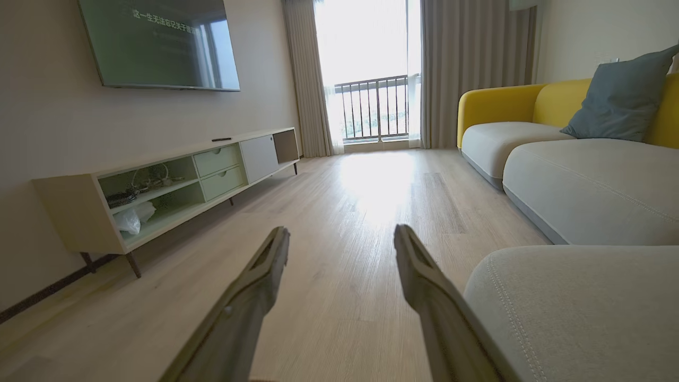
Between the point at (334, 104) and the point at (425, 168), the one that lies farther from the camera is the point at (334, 104).
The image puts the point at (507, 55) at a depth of 9.5 ft.
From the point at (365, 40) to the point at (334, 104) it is 2.9 ft.
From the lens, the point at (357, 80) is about 11.4 ft away.
